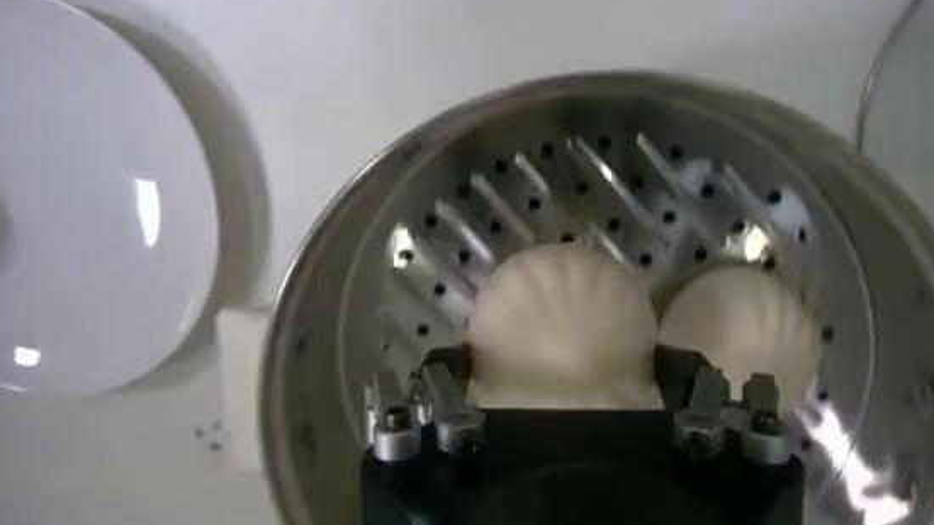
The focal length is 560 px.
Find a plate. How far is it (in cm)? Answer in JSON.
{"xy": [101, 204], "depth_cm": 44.5}
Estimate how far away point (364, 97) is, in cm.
42.2
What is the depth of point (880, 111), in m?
0.402
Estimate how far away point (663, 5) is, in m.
0.398
